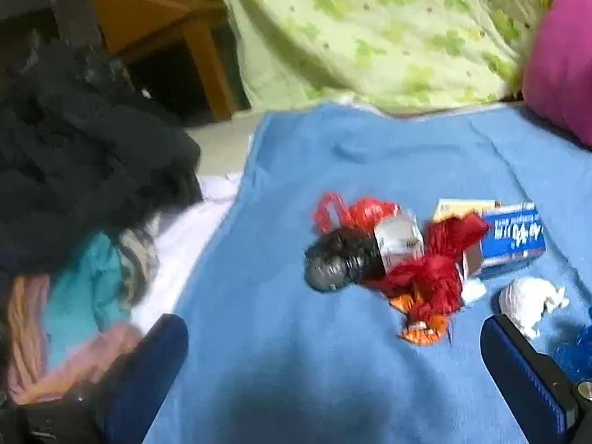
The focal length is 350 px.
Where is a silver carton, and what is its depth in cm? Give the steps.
Pixel: (398, 239)
Endpoints: (388, 217), (407, 260)
Size in the image = sqrt((407 - 388)**2 + (260 - 217)**2) = 47 px
Actual size ~ 4.8 cm
Distance = focal length * actual size / size in the image = 350 * 4.8 / 47 = 35.7 cm
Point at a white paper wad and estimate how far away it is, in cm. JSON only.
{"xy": [529, 299], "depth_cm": 28.2}
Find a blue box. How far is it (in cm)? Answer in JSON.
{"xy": [512, 239], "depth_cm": 31.5}
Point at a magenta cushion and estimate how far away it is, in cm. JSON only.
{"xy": [581, 73], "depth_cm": 47.1}
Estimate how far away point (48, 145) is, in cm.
53.7
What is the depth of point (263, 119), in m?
0.809
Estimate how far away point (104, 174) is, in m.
0.563
